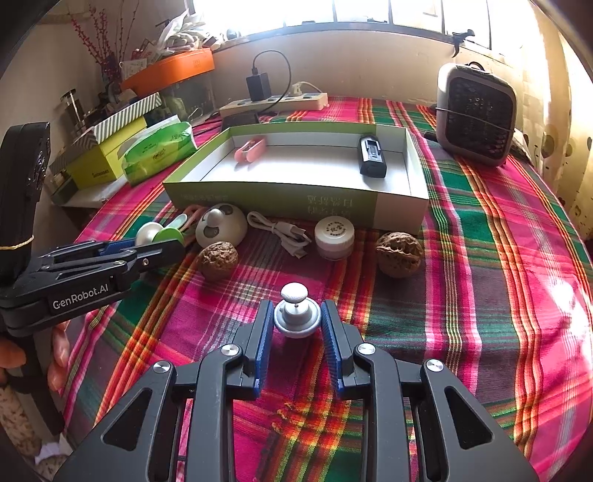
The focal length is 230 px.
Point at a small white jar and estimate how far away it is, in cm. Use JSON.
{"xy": [334, 237], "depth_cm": 14.6}
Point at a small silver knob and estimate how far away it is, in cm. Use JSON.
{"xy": [296, 315], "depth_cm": 10.9}
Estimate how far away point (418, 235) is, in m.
0.16
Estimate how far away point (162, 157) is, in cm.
30.1
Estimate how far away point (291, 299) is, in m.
0.10
